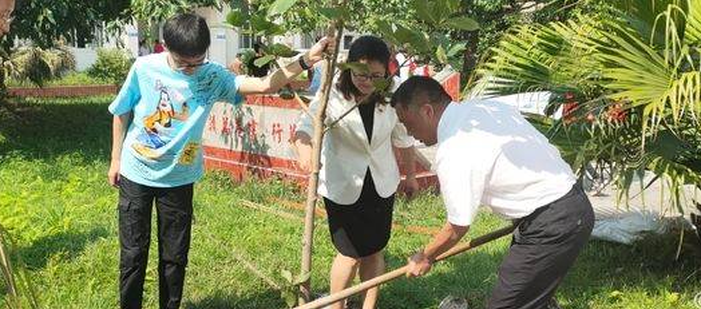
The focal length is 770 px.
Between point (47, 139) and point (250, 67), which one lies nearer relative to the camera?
point (250, 67)

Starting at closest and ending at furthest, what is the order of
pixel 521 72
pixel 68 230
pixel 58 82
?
pixel 521 72
pixel 68 230
pixel 58 82

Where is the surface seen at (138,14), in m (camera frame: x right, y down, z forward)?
(-2.01, -1.33, 7.21)

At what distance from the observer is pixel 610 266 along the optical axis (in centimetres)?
489

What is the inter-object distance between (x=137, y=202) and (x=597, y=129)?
6.96 feet

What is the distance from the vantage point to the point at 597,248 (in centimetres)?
529

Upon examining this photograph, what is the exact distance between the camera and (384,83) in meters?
2.99

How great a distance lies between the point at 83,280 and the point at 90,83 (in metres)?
14.4

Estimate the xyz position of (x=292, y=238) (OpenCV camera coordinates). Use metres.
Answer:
(-0.39, 0.56, 5.16)

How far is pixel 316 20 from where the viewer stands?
335 centimetres

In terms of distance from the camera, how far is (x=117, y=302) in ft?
12.6

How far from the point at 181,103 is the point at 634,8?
2.30m

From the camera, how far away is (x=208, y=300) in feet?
12.8

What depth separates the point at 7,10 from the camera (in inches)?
90.2

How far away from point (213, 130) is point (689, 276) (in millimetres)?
4318

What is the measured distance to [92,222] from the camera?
17.1 ft

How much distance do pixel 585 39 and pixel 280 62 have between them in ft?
5.10

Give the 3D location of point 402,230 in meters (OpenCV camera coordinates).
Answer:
(0.36, 0.53, 5.46)

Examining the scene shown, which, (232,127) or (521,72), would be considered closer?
(521,72)

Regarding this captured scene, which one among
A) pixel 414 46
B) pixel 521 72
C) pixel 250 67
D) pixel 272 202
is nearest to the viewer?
pixel 414 46

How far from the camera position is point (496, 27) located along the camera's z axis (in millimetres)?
13358

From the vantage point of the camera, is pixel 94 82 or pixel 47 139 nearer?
pixel 47 139

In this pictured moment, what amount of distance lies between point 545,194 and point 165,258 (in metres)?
1.61
